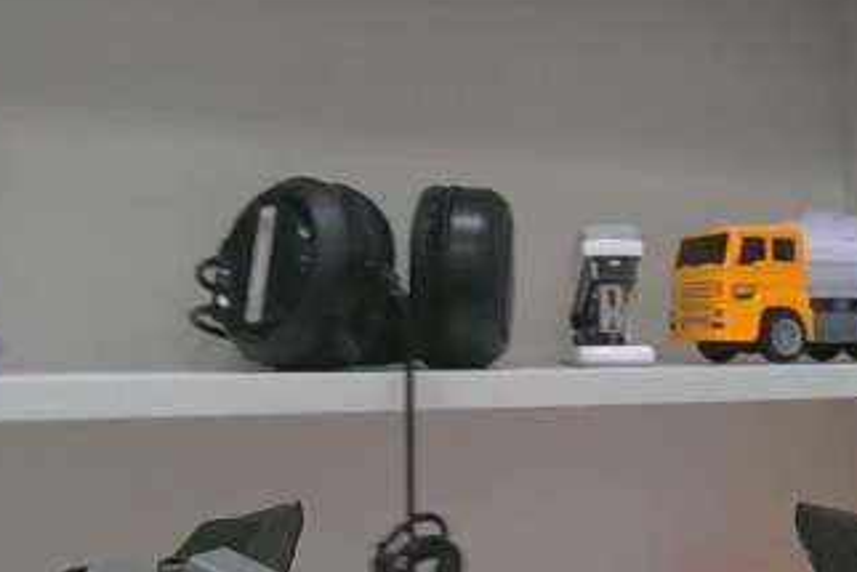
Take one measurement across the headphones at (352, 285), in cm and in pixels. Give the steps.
Real size ≈ 8.8 cm
Opposite edges: (352, 190), (352, 365)
Apparent size = 365 − 190 = 175 px
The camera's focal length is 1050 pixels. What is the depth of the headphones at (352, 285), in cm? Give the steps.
Depth = focal length × real size / apparent size = 1050 × 8.8 / 175 = 52.8 cm
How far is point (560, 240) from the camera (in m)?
0.785
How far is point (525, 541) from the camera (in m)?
0.760
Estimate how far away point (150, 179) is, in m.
0.681
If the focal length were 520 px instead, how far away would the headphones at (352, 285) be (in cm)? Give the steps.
Depth = focal length × real size / apparent size = 520 × 8.8 / 175 = 26.1 cm
